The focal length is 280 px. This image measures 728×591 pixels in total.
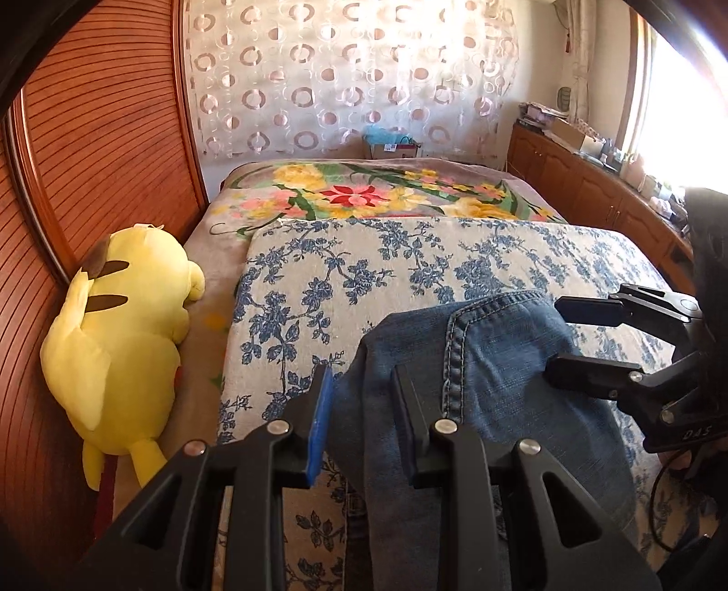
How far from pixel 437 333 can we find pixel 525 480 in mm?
87

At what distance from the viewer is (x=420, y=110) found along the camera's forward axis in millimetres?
1584

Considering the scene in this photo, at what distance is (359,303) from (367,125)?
6.098 ft

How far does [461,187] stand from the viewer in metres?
1.071

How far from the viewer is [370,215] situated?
85.8cm

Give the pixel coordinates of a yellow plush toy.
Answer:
(118,331)

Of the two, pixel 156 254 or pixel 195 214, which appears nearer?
pixel 156 254

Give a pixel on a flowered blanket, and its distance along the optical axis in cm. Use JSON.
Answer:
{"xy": [377, 191], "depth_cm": 99.1}

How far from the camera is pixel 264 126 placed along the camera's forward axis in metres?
1.514

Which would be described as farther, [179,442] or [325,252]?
[179,442]

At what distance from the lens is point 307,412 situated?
86 millimetres

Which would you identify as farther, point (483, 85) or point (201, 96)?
point (483, 85)

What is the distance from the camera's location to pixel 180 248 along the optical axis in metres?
0.426

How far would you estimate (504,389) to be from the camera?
0.107m

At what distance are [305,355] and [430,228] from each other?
0.675 feet

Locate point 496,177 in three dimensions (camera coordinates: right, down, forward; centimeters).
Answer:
(66.6, -62.2, 118.2)

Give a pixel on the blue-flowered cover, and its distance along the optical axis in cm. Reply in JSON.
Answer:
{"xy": [409, 268], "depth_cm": 25.9}

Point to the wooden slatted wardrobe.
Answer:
(91,159)

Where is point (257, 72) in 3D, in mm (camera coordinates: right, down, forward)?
(-658, -1453, 1223)

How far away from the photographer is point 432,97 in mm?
1507

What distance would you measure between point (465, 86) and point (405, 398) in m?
2.147
